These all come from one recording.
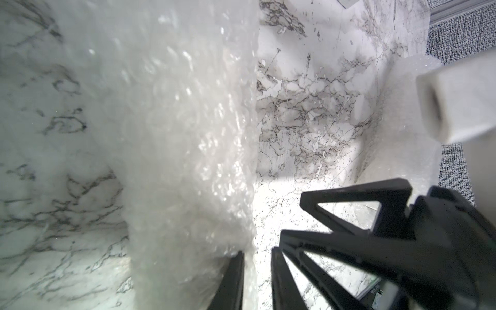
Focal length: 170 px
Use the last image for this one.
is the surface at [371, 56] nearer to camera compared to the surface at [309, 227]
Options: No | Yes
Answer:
No
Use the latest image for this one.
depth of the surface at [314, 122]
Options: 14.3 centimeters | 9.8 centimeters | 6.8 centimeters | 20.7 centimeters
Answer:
20.7 centimeters
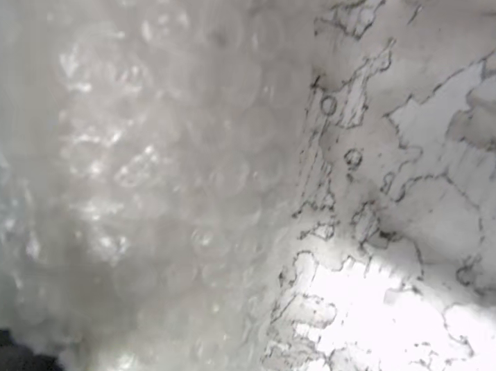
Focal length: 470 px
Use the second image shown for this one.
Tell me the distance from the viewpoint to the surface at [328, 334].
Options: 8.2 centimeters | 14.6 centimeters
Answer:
14.6 centimeters
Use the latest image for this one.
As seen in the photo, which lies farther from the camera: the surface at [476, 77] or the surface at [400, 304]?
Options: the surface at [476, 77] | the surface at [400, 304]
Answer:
the surface at [400, 304]
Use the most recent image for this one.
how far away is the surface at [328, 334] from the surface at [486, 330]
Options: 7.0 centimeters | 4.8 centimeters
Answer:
4.8 centimeters
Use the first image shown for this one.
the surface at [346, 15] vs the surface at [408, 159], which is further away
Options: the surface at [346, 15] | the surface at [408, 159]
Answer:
the surface at [408, 159]
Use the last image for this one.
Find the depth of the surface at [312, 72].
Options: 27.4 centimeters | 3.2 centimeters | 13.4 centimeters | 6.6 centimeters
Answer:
13.4 centimeters
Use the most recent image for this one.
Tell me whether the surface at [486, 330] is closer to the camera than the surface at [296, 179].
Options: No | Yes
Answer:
Yes
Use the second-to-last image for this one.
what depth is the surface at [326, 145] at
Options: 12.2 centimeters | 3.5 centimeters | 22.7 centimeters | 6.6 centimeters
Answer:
22.7 centimeters
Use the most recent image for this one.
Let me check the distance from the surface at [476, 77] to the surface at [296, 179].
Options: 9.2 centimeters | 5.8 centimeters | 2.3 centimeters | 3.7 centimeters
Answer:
5.8 centimeters
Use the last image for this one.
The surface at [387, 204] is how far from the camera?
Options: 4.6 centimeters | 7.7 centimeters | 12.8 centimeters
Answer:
12.8 centimeters
